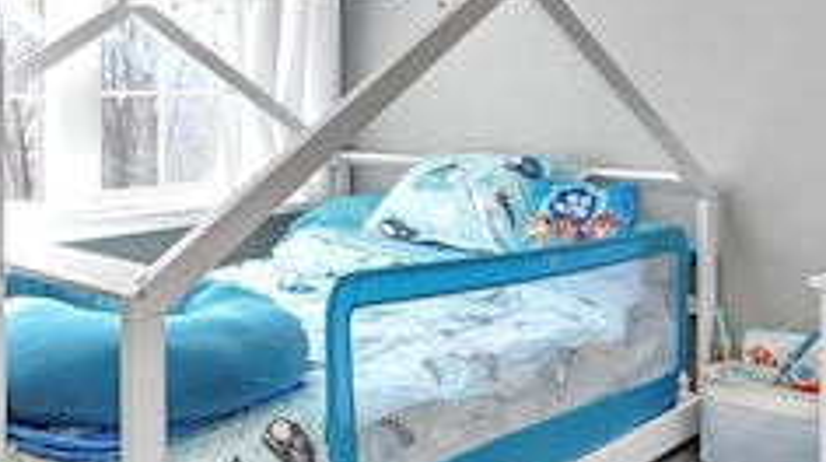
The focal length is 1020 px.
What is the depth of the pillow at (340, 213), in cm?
347.7
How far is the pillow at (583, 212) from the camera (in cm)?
308.6
